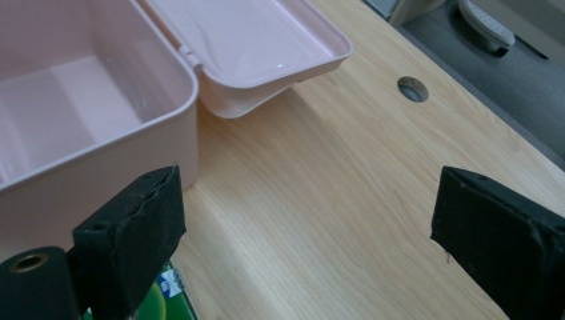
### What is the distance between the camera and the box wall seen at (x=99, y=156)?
16.3 cm

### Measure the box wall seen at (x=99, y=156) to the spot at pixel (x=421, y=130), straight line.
37.1 cm

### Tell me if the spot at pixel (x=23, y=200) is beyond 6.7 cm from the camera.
yes

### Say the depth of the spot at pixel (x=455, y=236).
8.2 cm

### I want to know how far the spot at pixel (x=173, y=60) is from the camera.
20.2 cm

